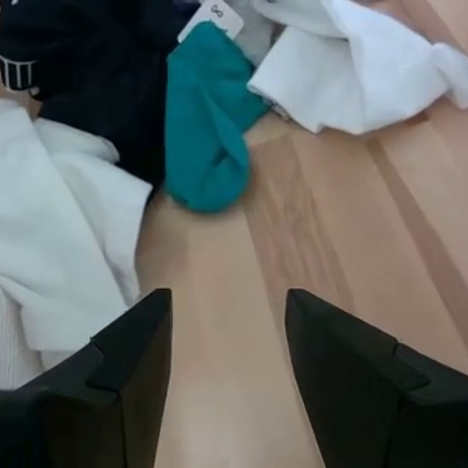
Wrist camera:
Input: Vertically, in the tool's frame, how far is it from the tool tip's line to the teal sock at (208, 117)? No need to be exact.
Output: In the eye-in-hand camera, the up/down gap between the gripper's aim and the teal sock at (208, 117) is 3 centimeters up.
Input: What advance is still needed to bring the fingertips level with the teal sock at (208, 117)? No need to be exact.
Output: Along the tool axis, the teal sock at (208, 117) sits beyond the tool tip by 21 centimeters.
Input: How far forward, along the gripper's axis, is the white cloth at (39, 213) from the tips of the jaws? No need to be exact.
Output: In the pointing direction, the distance still to close between the jaws and the white cloth at (39, 213) is 15 centimeters.
